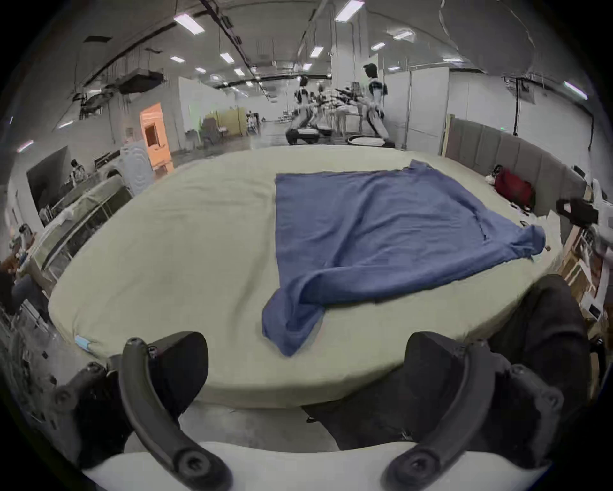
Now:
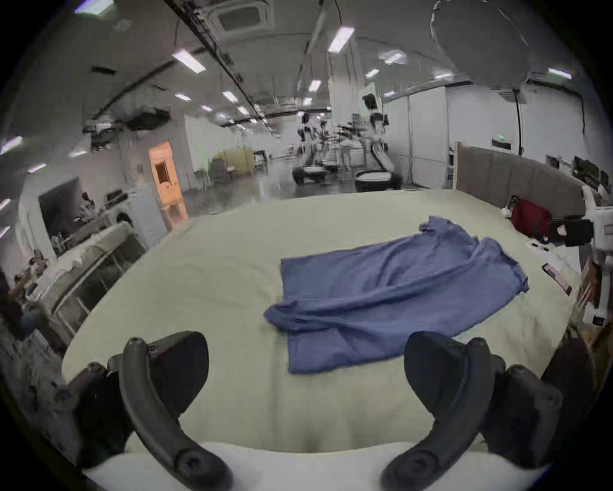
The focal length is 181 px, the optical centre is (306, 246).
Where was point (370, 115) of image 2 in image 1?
[369, 83]
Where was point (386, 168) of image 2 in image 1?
[380, 135]
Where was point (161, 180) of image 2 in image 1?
[150, 143]
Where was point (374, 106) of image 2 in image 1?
[374, 76]
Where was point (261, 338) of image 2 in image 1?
[257, 217]
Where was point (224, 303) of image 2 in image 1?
[223, 202]
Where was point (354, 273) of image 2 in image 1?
[342, 183]
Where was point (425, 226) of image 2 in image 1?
[409, 166]
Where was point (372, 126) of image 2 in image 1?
[371, 94]
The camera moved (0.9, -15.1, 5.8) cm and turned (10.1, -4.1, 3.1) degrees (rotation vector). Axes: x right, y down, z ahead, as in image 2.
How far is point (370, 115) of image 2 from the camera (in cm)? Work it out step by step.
In image 1: (369, 83)
Lens distortion: too large to triangulate
Depth: about 198.6 cm
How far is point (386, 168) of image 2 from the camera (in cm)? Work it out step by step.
In image 1: (380, 135)
Lens distortion: too large to triangulate
Depth: about 241.7 cm
